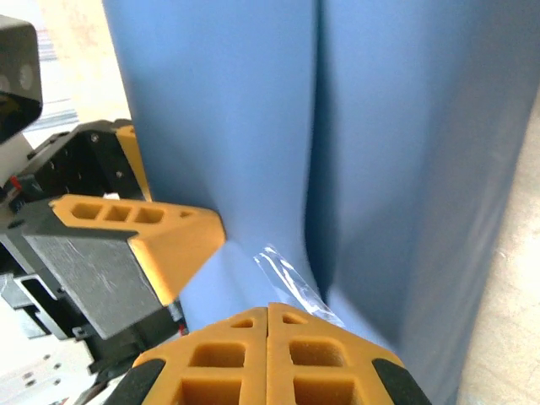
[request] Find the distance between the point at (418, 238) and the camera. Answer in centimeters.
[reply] The z-distance from the camera to the point at (418, 238) is 7.2 centimeters.
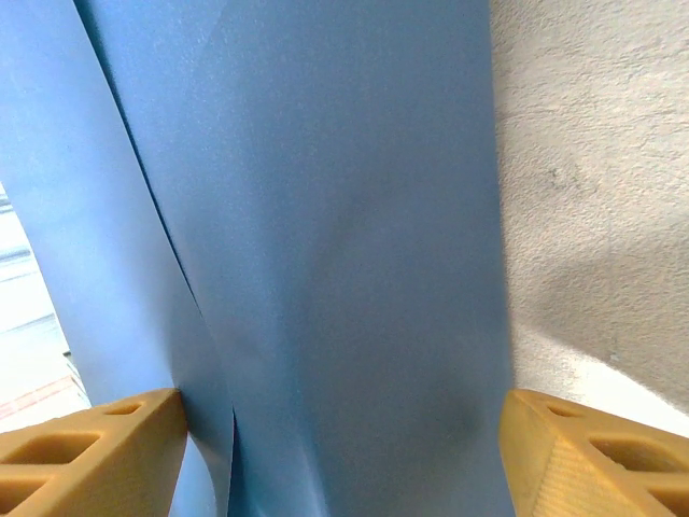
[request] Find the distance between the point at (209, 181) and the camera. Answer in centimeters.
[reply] The z-distance from the camera to the point at (209, 181) is 6.5 centimeters.
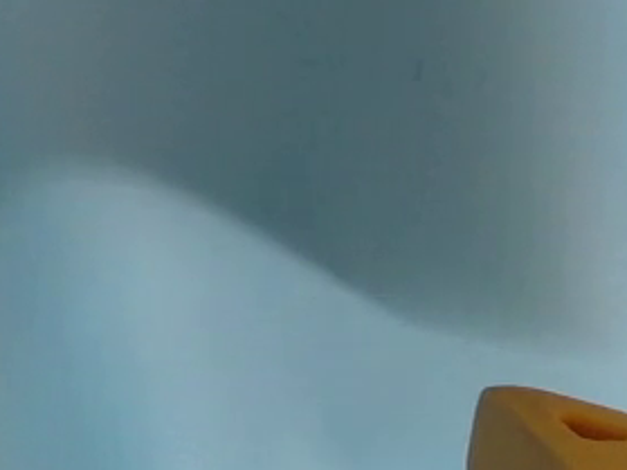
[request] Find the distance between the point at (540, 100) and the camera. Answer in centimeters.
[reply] The z-distance from the camera to the point at (540, 100) is 12.6 centimeters.
